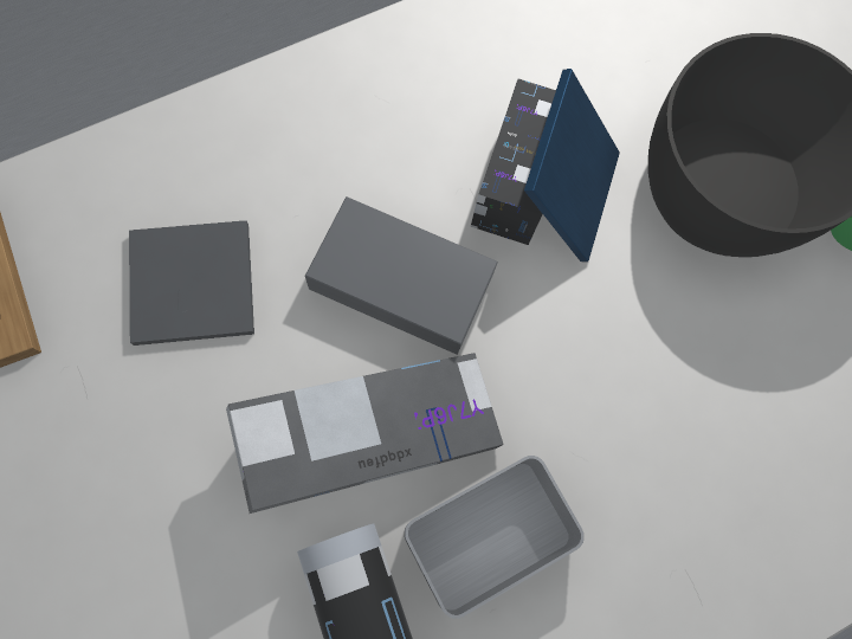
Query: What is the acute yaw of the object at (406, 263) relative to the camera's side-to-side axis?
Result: 24°
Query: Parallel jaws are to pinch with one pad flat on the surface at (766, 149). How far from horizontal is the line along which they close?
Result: 90°
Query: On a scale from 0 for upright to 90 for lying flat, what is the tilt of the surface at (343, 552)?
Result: 83°
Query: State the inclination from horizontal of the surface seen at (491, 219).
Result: 90°
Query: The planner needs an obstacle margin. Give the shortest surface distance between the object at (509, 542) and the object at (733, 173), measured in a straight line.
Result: 199 millimetres
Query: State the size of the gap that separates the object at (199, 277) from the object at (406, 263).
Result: 42 millimetres
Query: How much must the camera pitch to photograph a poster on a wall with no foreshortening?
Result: 74°
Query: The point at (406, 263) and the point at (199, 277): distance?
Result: 155 millimetres
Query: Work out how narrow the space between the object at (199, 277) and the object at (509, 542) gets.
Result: 178 millimetres
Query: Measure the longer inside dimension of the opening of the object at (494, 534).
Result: 101 millimetres
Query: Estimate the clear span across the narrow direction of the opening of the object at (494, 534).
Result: 64 millimetres
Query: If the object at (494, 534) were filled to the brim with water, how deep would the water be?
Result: 37 millimetres
